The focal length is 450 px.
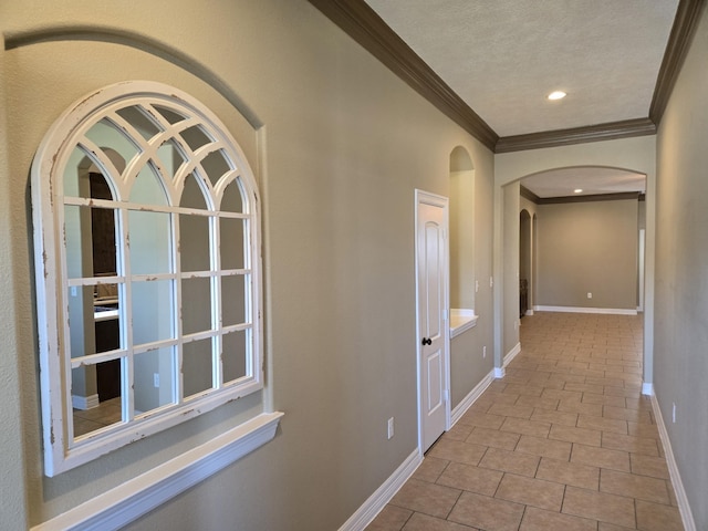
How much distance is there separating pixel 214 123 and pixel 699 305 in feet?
7.76

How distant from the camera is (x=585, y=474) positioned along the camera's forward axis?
10.2 feet

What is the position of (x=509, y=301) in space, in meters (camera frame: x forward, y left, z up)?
(5.98, -2.07, -0.48)

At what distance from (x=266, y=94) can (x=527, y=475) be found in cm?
293

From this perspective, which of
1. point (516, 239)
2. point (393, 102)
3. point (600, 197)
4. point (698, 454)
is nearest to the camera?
point (698, 454)

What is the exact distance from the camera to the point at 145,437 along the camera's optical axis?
51.4 inches

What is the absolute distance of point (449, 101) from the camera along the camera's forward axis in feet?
11.9

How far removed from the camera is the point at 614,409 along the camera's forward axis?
4289mm

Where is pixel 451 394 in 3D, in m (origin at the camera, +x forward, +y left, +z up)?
(3.97, -0.87, -1.14)

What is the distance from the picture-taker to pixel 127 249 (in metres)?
1.27

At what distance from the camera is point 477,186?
466 centimetres

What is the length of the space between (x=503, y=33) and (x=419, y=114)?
0.77 m

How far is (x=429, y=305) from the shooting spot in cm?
341

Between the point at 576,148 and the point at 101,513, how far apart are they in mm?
5167

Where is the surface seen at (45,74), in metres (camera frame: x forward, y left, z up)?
(1.08, 0.74, 0.46)

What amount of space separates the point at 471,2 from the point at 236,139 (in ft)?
4.92

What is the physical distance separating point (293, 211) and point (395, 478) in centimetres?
192

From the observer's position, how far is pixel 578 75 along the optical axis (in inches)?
129

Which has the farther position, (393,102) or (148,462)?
(393,102)

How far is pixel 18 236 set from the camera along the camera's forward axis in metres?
1.03

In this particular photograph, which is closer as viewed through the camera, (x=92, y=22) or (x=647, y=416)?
(x=92, y=22)

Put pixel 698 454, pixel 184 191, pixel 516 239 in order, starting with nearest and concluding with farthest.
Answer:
pixel 184 191, pixel 698 454, pixel 516 239

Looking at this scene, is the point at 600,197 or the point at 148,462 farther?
the point at 600,197
